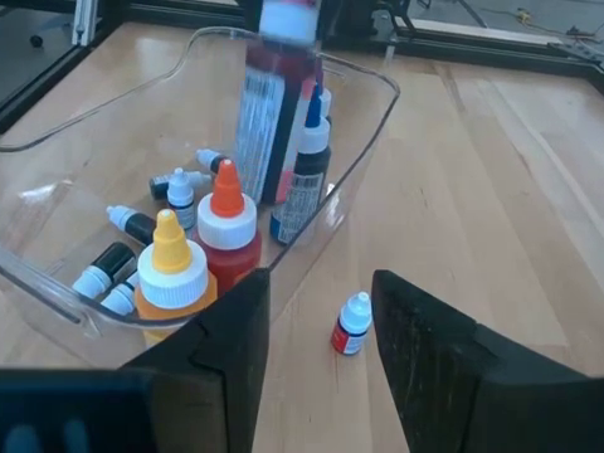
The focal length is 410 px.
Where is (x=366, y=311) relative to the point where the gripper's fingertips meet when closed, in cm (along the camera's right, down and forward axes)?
(2.9, 2.9, 11.8)

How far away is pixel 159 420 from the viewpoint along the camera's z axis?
0.04 metres

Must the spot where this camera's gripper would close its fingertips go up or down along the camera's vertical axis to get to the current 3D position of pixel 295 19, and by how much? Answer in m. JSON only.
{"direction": "up", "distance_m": 0.113}

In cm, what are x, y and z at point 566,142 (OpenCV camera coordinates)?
(30.4, -9.6, 47.8)

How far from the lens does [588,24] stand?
3475mm

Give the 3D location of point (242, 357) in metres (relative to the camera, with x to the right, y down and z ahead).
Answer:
(-0.010, 0.021, 0.066)

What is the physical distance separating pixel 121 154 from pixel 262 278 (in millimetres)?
316

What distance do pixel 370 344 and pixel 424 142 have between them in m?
0.26

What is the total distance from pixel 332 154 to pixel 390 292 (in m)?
0.32

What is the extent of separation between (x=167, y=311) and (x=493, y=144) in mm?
417

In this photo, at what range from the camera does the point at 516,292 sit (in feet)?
0.98

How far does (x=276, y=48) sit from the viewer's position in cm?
19.3

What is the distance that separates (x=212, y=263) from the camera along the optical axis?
0.612 feet

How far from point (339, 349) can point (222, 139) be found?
0.793 ft

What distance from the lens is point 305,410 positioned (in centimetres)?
21.8

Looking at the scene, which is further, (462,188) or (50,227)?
(462,188)

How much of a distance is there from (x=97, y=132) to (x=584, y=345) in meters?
0.43

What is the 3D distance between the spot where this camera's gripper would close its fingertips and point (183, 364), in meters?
0.06

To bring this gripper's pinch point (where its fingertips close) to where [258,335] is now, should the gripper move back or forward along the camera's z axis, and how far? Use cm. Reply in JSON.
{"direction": "back", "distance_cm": 2.8}

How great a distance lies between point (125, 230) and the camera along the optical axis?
0.28 metres

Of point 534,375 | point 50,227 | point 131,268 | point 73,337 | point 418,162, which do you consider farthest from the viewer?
point 418,162

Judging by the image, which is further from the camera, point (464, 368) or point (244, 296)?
point (244, 296)

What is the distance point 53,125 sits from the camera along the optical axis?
0.38 m

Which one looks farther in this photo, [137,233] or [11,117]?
[11,117]

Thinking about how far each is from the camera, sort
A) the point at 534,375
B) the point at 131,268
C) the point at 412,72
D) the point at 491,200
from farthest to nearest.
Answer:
1. the point at 412,72
2. the point at 491,200
3. the point at 131,268
4. the point at 534,375

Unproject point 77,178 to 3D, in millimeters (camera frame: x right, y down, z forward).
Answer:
(-187, -40, 331)

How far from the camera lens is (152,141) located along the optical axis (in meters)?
0.38
